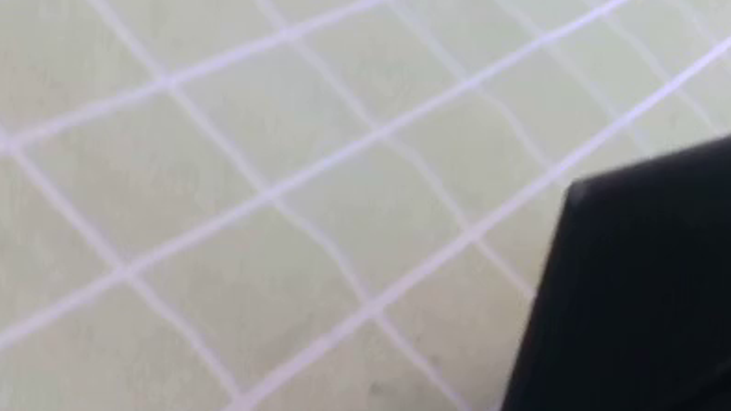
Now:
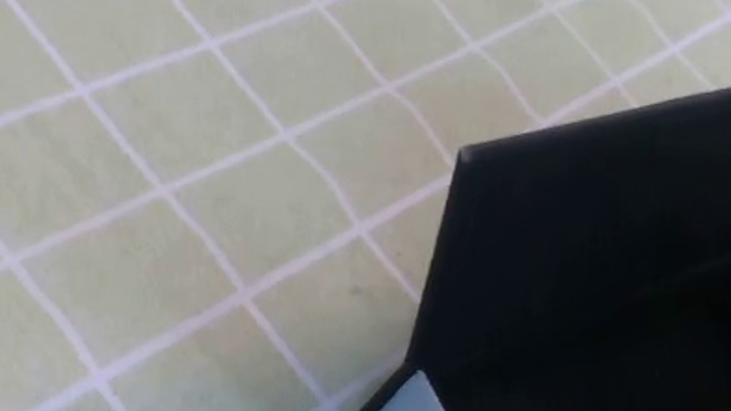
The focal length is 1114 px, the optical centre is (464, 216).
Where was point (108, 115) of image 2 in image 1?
[46, 175]
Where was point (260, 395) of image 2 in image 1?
out of view
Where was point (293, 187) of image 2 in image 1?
[286, 260]
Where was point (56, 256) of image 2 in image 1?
out of view
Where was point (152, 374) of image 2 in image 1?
out of view
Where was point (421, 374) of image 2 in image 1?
out of view
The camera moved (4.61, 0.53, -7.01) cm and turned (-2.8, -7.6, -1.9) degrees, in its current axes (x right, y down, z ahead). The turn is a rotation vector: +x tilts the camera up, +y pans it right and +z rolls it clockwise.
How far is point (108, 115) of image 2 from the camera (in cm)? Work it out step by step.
Match in image 1: (46, 175)
Lens distortion: small
Corrected for the turn = (46, 175) rotated by (2.8, 7.6, 1.9) degrees = (209, 112)
Parallax in x = 209 - 108 = 101 px
Pixels from centre = 209 - 464 = -255 px
Depth = (focal length * move right - pixels from centre * move ahead) / parallax = (1114 * 4.61 - (-255) * (-7.01)) / 101 = (5135.54 - 1787.55) / 101 = 3347.99 / 101 = 33.1 cm
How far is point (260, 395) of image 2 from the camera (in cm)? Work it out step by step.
Match in image 1: out of view, so can't triangulate
Estimated depth ≈ 30.6 cm
